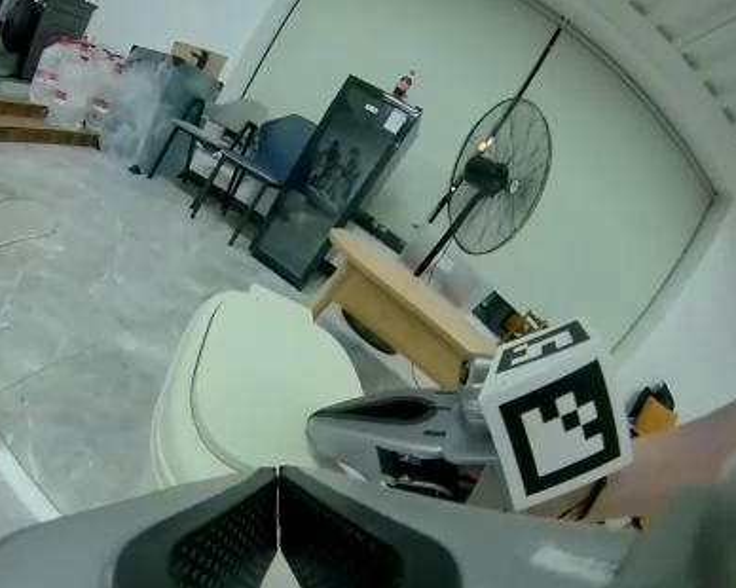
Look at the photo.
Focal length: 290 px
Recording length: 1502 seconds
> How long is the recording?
1502 seconds
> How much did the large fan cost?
Can't tell from the photo
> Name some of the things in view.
Chairs, a fan, a black cabinet, a wooden bench, bottles, grippers, a marker cube
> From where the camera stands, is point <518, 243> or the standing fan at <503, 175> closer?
standing fan at <503, 175>
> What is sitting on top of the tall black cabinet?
A bottle of dark drink
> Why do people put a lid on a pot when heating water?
A lid traps heat, so the water boils faster.
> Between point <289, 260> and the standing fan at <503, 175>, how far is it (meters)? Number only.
1.16
